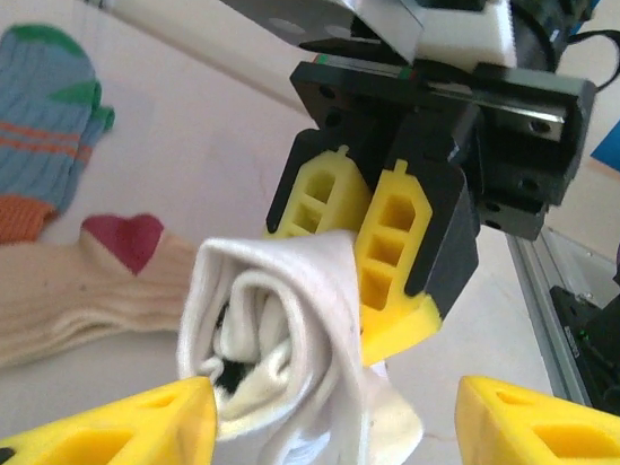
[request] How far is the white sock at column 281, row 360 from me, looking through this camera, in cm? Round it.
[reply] 9 cm
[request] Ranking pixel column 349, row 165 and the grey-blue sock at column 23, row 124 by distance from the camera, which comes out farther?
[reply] The grey-blue sock at column 23, row 124
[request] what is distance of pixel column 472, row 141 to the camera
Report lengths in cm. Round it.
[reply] 13 cm
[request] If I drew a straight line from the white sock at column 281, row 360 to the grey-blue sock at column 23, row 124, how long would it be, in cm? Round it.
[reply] 34 cm
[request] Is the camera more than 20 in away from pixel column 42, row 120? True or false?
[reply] False
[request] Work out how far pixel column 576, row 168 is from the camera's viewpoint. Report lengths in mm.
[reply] 136 mm
